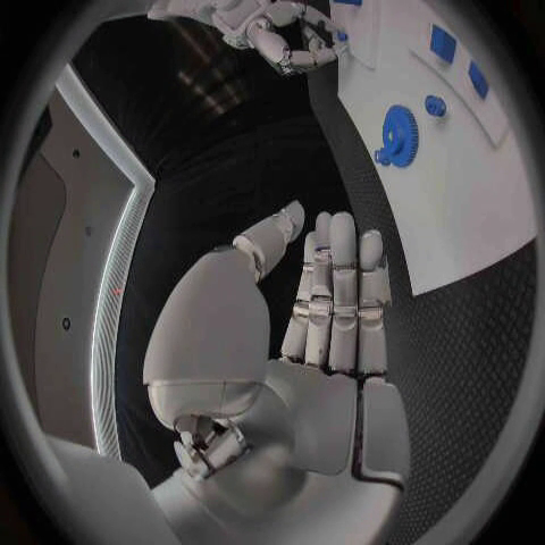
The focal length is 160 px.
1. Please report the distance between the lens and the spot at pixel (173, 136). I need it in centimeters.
99.1 cm
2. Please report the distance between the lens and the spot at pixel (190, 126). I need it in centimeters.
97.9 cm
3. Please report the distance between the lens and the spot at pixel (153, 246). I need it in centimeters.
118.2 cm
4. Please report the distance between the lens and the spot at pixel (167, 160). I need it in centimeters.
117.8 cm
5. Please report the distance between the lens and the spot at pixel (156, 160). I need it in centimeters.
111.2 cm
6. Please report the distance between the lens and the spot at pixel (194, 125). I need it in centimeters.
99.1 cm
